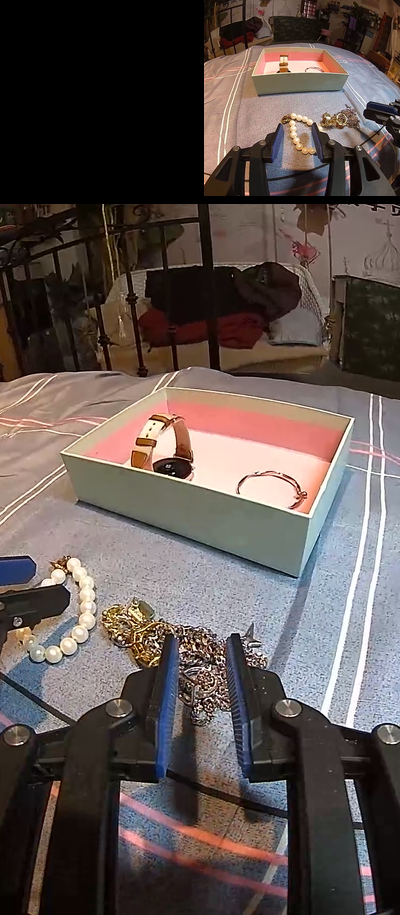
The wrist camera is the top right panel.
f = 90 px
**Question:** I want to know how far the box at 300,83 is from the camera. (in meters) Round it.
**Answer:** Roughly 0.18 m.

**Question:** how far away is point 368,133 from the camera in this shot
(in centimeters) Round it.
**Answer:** Roughly 14 cm.

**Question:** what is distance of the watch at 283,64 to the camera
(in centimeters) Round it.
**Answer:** Roughly 18 cm.

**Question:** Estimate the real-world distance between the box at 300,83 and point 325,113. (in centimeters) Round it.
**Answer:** Roughly 7 cm.

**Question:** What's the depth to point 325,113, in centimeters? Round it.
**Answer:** Roughly 16 cm.

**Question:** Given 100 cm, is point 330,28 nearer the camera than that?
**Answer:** No.

